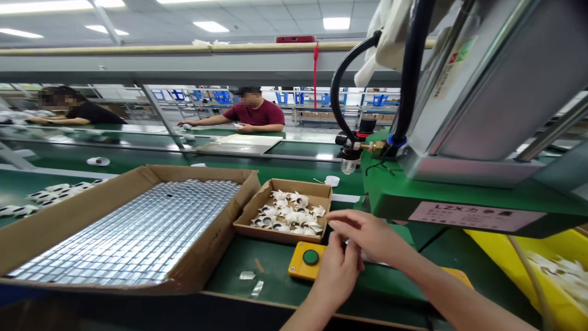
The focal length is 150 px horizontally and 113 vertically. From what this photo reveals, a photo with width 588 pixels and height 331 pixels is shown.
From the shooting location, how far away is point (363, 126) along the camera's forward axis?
0.886ft

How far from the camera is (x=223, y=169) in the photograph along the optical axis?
1.746ft

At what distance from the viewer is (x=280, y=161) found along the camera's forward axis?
139.5 centimetres

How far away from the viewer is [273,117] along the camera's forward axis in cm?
146.0

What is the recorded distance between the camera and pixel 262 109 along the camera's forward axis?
1.475 metres

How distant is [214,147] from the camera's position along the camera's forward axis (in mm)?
960

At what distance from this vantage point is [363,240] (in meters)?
0.194

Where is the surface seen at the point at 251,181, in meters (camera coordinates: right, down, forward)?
(-0.122, 0.064, 0.466)

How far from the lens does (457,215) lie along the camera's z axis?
0.304ft

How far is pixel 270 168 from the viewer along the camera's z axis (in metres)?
1.489

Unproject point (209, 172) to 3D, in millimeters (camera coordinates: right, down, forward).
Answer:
(-280, 32, 549)
